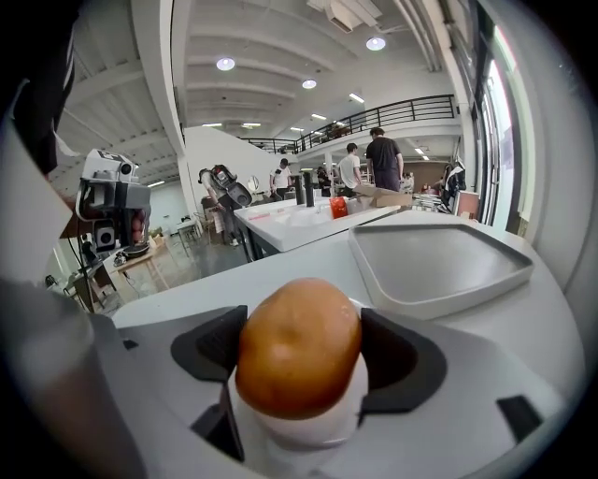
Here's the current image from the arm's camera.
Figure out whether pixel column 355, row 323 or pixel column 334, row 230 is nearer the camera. pixel column 355, row 323
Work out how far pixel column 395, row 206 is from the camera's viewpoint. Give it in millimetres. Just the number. 569
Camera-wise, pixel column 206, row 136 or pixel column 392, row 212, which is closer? pixel column 392, row 212
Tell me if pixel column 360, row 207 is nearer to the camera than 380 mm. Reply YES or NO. NO
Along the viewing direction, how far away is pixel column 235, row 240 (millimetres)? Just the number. 2699
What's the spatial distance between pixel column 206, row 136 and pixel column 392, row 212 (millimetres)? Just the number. 5582
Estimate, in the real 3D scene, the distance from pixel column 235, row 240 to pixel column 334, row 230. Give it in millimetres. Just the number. 2697
